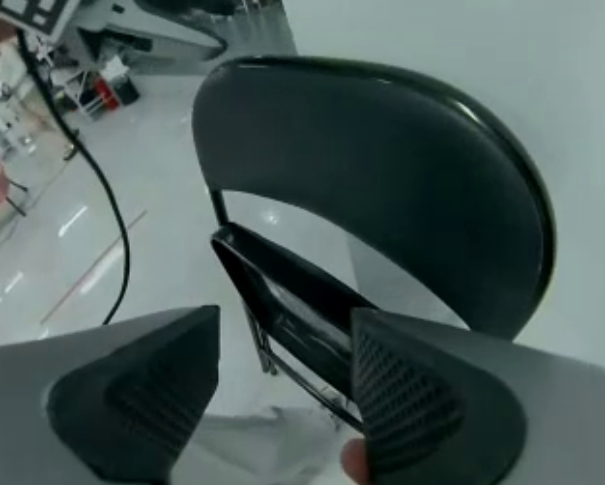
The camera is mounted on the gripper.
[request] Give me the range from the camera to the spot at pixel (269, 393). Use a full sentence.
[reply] The spot at pixel (269, 393) lies at roughly 99.9 centimeters from the camera.
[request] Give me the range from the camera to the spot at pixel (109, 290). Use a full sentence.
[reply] The spot at pixel (109, 290) lies at roughly 139.1 centimeters from the camera.
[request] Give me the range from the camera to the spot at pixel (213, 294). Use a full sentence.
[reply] The spot at pixel (213, 294) lies at roughly 126.0 centimeters from the camera.
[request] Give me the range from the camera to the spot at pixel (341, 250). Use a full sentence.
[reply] The spot at pixel (341, 250) lies at roughly 123.1 centimeters from the camera.
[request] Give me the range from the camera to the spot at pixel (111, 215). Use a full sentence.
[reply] The spot at pixel (111, 215) lies at roughly 173.6 centimeters from the camera.
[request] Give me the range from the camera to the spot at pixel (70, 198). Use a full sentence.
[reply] The spot at pixel (70, 198) lies at roughly 200.7 centimeters from the camera.
